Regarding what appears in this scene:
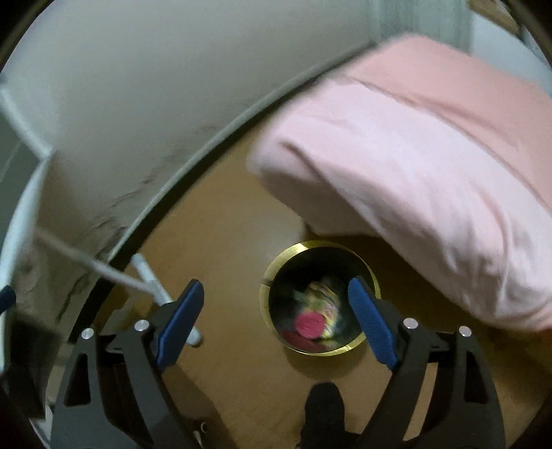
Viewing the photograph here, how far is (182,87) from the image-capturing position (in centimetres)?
67.2

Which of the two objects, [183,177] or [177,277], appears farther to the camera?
[183,177]

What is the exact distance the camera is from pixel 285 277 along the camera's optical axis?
51.6 cm

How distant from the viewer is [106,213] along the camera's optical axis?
668 mm

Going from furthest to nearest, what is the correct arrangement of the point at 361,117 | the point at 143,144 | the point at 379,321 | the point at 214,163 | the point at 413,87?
1. the point at 214,163
2. the point at 143,144
3. the point at 413,87
4. the point at 361,117
5. the point at 379,321

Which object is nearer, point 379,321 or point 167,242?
point 379,321

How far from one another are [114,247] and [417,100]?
4.154ft

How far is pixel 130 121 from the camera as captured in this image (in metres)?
0.58

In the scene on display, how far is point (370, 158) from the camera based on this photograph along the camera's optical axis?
0.30 metres

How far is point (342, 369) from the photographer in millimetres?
524

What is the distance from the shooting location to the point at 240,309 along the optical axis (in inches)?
26.56

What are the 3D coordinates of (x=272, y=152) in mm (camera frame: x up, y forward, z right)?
(134, 366, -10)

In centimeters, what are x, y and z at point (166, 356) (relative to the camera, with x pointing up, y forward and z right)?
(-5.0, 6.3, -4.3)

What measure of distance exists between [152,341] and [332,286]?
0.59 m

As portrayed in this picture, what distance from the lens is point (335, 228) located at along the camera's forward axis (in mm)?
420

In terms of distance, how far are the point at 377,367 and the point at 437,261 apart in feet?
1.47

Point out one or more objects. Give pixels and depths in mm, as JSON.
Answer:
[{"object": "pink bed", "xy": [431, 193], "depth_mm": 258}, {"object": "black bin", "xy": [321, 299], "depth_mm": 589}, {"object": "pink lid", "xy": [309, 325], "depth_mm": 558}]

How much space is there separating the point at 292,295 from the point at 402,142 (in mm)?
502
